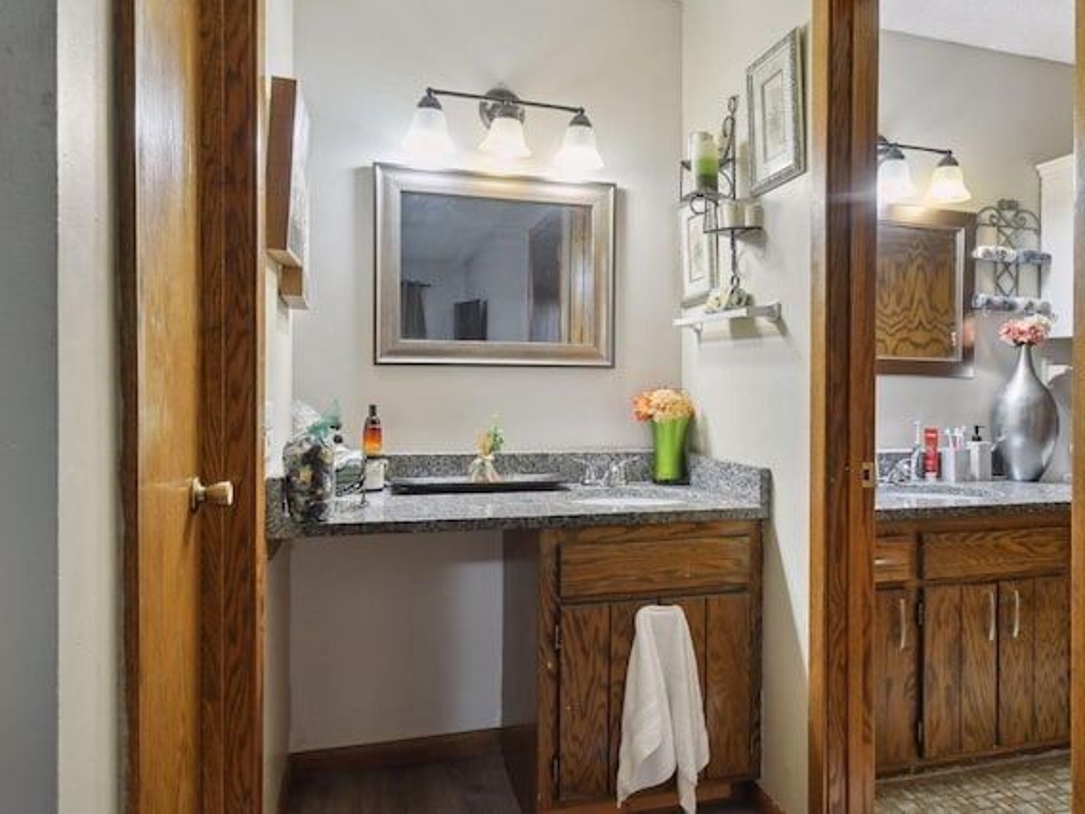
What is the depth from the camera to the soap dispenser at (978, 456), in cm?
292.0
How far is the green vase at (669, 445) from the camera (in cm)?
260.5
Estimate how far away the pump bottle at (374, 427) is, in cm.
240.0
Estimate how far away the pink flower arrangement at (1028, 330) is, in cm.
292.6
